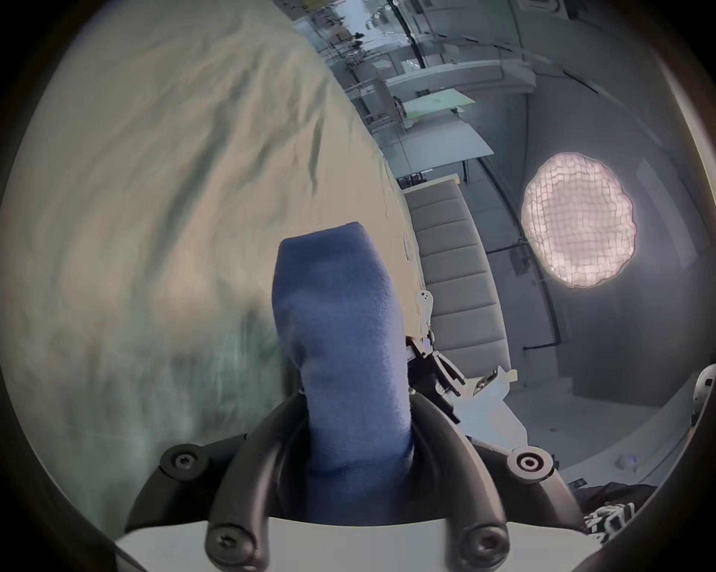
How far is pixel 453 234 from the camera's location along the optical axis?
1.029m

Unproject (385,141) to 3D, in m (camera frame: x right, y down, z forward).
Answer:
(0.490, -2.612, 3.211)

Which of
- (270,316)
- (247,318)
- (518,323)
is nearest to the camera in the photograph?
(247,318)

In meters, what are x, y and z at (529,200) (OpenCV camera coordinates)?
(1.162, -0.590, 1.055)

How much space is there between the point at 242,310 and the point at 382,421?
4.31 inches

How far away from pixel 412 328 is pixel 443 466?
1.896 feet

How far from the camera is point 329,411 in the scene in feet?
0.216

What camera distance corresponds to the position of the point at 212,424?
0.084 meters

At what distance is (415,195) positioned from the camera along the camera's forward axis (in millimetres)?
1210

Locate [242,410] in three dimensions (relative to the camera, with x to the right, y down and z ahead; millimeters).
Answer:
(-72, 77, 105)

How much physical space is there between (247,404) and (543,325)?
6577 mm

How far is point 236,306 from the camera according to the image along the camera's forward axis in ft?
0.404

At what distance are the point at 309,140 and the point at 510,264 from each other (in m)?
6.683

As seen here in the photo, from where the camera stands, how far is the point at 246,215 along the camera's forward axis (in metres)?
0.143

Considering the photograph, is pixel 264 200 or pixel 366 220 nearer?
pixel 264 200

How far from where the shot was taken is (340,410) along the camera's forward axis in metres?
0.065

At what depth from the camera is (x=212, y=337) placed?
10.1cm

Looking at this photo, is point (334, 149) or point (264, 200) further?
point (334, 149)

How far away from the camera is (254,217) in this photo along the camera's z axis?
0.151m

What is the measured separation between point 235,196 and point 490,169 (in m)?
9.139

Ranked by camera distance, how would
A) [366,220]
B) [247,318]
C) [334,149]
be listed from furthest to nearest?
[366,220] > [334,149] > [247,318]

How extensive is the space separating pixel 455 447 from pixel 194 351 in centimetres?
12.6

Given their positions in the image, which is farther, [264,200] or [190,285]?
[264,200]
